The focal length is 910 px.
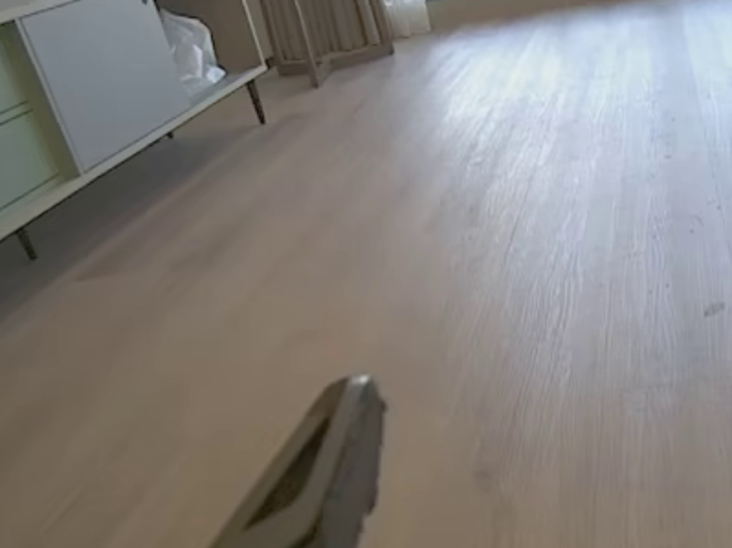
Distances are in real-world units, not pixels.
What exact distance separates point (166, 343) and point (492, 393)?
61.5cm

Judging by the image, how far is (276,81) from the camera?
331.0cm

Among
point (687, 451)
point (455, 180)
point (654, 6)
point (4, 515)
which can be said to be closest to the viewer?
point (687, 451)

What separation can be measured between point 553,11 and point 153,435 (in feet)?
8.655

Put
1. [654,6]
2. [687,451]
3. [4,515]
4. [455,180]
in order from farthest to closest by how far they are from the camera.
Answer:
[654,6], [455,180], [4,515], [687,451]

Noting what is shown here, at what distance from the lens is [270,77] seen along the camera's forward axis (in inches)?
132.12

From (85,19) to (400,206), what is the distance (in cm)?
77.5

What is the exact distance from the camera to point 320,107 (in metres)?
2.779

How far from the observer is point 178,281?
5.769ft

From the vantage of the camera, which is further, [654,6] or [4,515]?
[654,6]

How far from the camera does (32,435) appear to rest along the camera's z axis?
1.362 metres

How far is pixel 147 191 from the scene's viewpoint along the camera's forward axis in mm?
2373

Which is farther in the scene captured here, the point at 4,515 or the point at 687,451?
the point at 4,515

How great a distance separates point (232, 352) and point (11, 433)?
30.6 centimetres

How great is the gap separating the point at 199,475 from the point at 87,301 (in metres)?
0.740

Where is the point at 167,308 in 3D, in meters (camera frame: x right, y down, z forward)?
(-0.326, 0.059, 1.653)

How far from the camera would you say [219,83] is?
251.8 cm

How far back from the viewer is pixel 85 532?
1.107m

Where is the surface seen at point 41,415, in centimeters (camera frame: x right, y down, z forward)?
(-44.6, 19.9, 141.0)

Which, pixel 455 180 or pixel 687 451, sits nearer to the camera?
pixel 687 451

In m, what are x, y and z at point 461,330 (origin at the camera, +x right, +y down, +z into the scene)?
(0.136, 0.081, 1.278)

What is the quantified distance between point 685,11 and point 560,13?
0.561 metres

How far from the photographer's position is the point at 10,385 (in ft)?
5.047
